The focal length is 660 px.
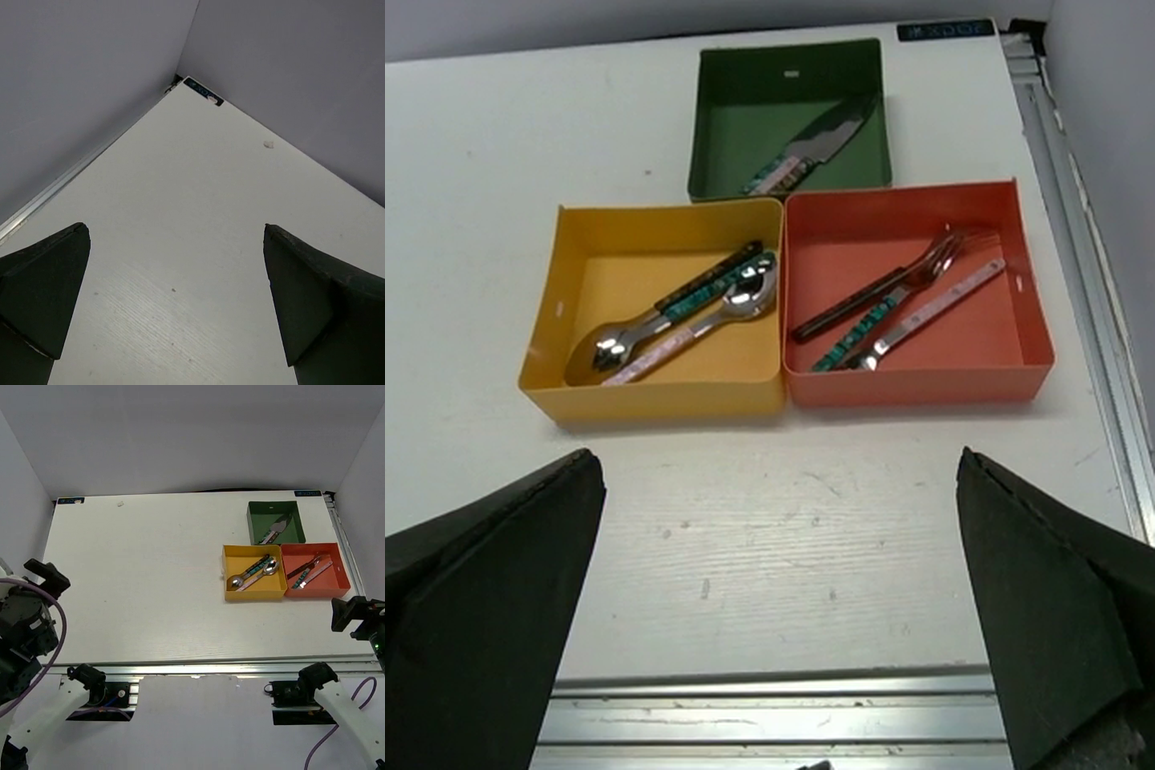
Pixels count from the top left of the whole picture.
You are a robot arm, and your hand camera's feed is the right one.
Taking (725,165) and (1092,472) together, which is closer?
(1092,472)

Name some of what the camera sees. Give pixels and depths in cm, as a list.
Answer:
- metal rail (774, 721): 43.8 cm

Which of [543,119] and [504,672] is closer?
[504,672]

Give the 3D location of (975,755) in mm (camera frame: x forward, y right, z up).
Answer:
(413, 132, -239)

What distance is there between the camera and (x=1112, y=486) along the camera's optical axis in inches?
18.93

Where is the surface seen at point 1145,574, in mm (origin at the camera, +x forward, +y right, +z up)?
(78, 46, -23)

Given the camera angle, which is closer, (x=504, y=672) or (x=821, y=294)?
(x=504, y=672)

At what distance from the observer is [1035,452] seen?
50.0 cm

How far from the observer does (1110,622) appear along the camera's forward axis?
0.074 metres

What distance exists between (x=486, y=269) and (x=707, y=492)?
327 mm

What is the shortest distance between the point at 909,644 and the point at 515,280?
1.566 feet

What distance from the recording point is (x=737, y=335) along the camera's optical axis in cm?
58.1

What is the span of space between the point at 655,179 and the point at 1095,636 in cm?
67.1

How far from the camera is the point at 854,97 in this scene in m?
0.705

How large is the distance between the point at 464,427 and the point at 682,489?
0.666ft

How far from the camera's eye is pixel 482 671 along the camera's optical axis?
97 mm

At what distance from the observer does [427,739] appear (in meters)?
0.084

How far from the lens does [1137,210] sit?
1.809 ft
